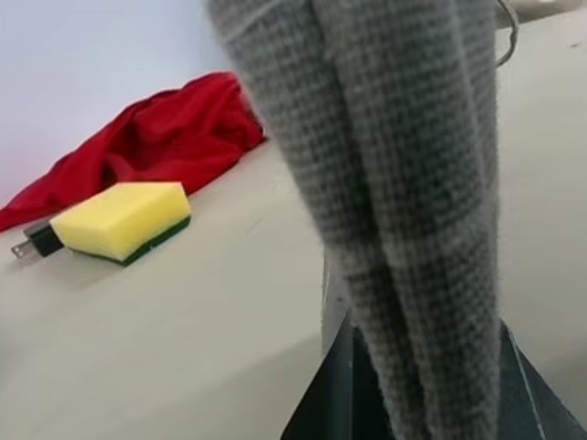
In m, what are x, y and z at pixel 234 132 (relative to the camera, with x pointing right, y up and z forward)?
(-0.051, 0.078, 0.571)

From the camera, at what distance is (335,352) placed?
0.245ft

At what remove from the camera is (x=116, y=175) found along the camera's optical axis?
0.603 metres

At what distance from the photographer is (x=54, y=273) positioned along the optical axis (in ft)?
1.568

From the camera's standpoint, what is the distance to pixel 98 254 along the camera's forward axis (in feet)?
1.522

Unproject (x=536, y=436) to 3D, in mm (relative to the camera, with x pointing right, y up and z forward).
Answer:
(25, -22, 59)

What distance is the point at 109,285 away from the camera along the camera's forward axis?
16.09 inches

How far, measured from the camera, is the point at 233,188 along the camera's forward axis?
511 mm

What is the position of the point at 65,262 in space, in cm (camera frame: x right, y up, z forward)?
(-17.4, -3.4, 49.4)

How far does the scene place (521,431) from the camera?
60 mm

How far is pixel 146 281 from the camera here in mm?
389

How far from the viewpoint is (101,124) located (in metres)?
0.788
